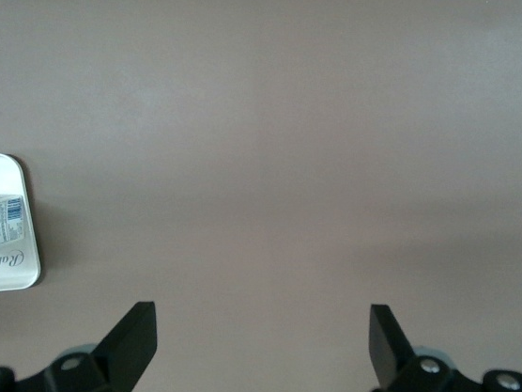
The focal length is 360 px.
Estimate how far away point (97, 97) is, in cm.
55.5
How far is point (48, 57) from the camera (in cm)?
54.8
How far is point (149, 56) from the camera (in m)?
0.55
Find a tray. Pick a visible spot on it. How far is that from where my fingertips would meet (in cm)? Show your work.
Where the fingertips would meet: at (266, 313), depth: about 16.4 cm
Tray: at (10, 274), depth: about 58.3 cm
Forward = object depth - fingertip depth = 58.3 - 16.4 = 41.9 cm
Right of the fingertips: about -44.3 cm
Down from the fingertips: about 9.1 cm
Straight-line distance = sqrt(forward^2 + right^2 + down^2) = sqrt(41.9^2 + (-44.3)^2 + 9.1^2) = 61.7 cm
